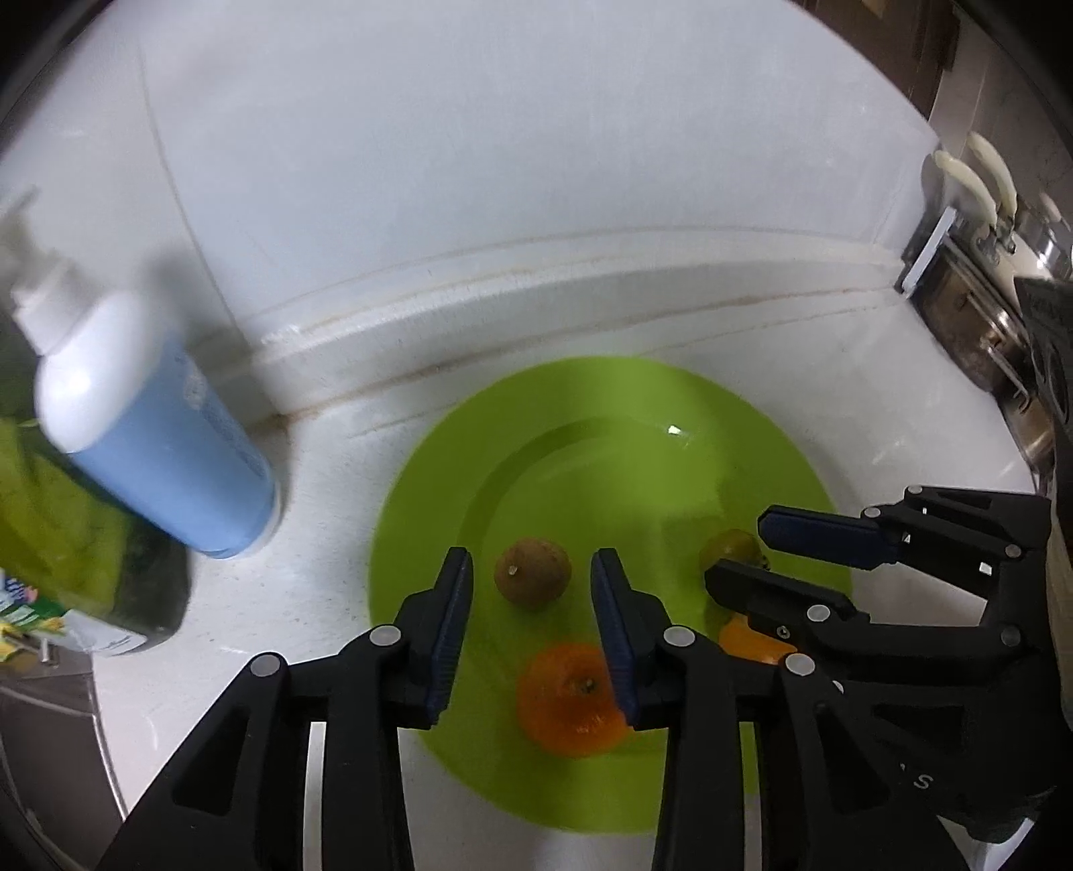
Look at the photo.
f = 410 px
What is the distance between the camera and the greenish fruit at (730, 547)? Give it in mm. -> 153mm
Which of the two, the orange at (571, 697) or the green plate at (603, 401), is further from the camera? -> The green plate
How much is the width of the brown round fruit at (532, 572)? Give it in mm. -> 28mm
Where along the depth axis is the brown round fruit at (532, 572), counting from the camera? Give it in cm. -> 14.5cm
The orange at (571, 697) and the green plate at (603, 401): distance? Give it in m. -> 0.140m
